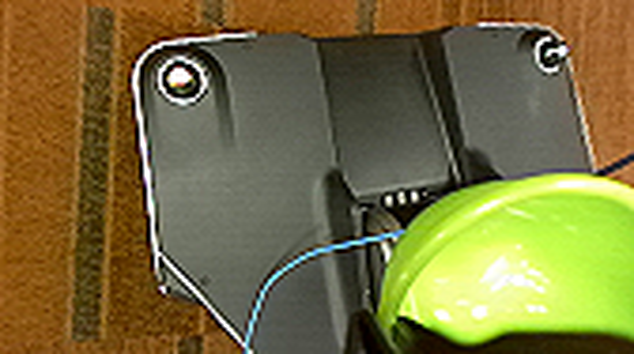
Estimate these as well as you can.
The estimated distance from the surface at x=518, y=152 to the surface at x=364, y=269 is 32 cm.
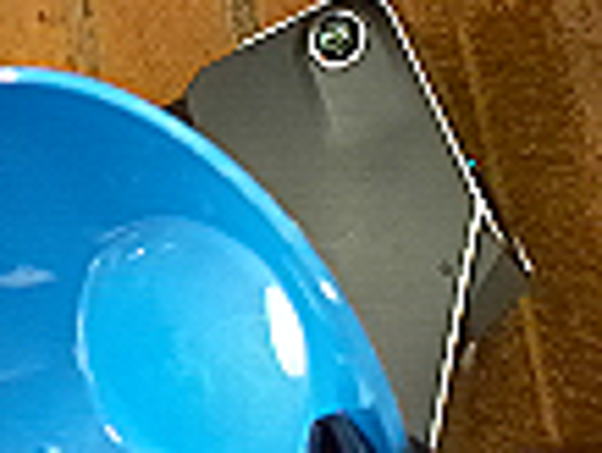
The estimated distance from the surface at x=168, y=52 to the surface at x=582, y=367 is 80 cm.
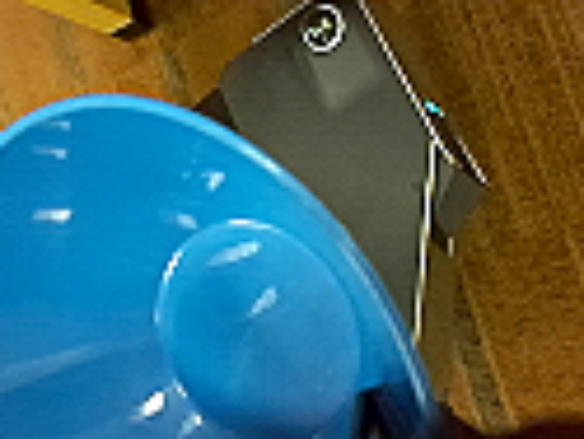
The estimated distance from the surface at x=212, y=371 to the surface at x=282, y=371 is 4 cm.
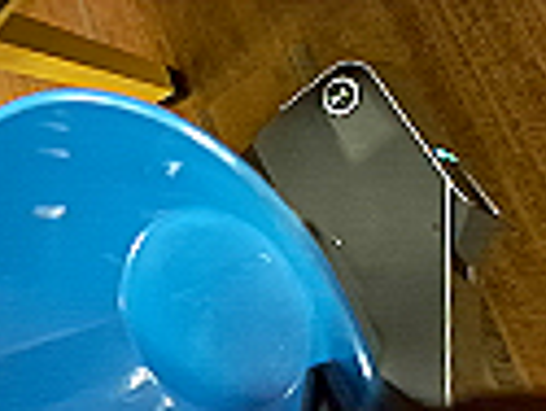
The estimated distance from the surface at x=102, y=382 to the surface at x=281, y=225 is 13 cm.
